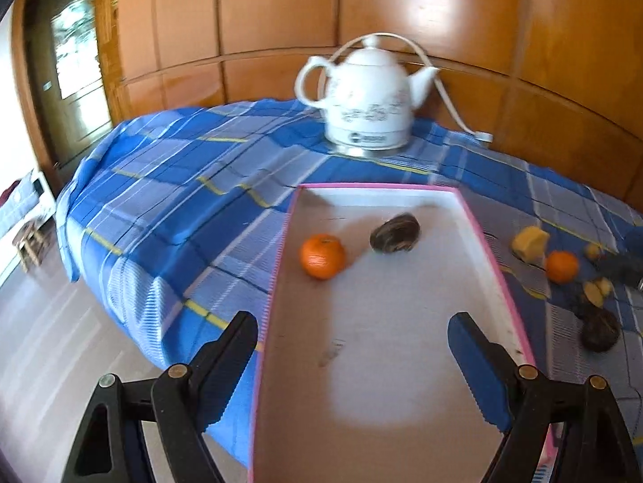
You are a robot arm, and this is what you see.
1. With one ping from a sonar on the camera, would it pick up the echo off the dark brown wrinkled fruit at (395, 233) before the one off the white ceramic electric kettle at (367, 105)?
yes
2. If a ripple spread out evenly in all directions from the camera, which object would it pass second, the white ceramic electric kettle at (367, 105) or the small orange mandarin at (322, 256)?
the white ceramic electric kettle
